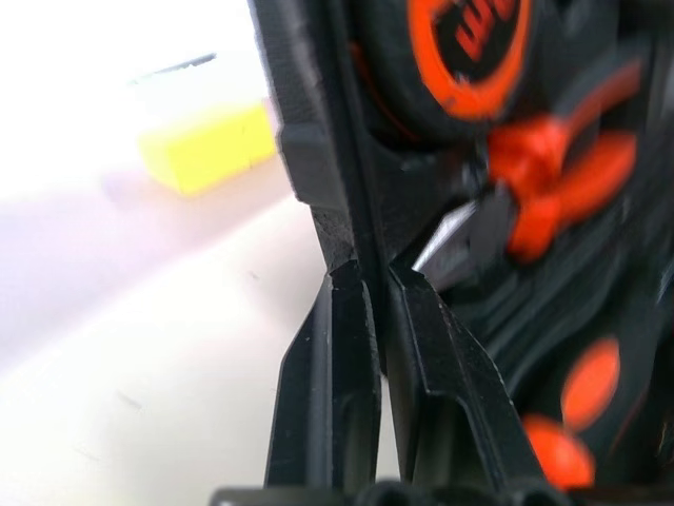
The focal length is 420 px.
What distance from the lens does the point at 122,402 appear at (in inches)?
7.11

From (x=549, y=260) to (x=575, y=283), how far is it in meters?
0.014

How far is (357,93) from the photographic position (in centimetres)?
7.1

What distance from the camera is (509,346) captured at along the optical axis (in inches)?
4.95

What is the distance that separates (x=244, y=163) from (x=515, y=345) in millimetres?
298

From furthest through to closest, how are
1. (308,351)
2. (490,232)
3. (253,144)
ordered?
1. (253,144)
2. (490,232)
3. (308,351)

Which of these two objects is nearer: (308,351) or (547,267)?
(308,351)

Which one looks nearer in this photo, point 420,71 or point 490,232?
point 420,71

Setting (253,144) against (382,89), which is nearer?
(382,89)

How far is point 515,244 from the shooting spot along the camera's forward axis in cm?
12.9

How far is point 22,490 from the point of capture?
0.513ft

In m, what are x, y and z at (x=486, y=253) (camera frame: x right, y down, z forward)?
(0.043, 0.000, 0.120)

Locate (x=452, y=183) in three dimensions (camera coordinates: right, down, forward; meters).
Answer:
(0.028, -0.017, 0.101)

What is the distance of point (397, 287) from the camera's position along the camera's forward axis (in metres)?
0.079

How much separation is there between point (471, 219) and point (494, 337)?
40mm

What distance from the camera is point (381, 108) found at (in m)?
0.080

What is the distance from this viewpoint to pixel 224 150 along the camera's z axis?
35.5 centimetres

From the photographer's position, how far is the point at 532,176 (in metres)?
0.118

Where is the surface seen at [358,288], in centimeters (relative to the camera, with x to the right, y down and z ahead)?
(0.4, 0.6, 7.9)

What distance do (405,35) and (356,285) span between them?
4.5 centimetres

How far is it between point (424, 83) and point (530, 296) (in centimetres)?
8.4

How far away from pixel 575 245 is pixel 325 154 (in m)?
0.104

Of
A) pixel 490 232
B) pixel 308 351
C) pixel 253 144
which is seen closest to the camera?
pixel 308 351
